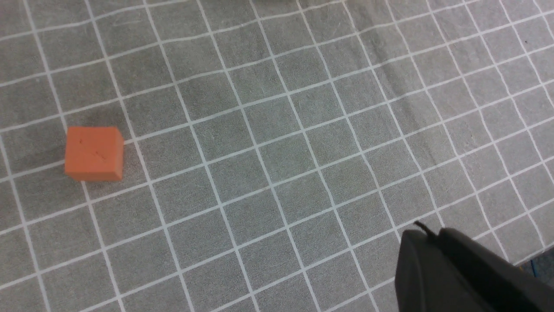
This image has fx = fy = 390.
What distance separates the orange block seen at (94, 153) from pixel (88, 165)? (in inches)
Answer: 0.4 inches.
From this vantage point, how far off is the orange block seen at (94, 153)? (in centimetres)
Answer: 29.6 centimetres.
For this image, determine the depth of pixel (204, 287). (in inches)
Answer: 12.4 inches.
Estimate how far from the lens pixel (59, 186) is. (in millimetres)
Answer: 310 millimetres.
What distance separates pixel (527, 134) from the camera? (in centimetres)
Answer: 44.1 centimetres.
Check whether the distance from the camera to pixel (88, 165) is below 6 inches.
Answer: No.
